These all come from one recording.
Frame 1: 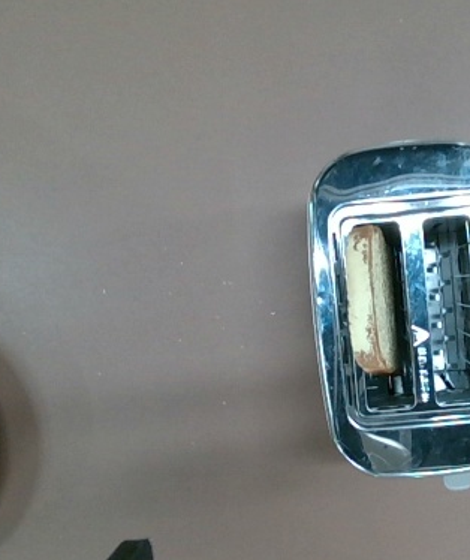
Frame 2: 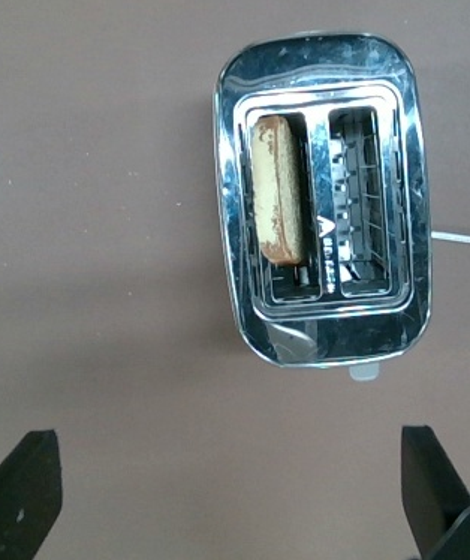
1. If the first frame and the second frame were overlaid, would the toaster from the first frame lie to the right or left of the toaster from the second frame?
right
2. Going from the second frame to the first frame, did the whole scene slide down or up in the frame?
down
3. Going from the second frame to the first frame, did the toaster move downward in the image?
yes
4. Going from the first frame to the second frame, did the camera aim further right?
yes
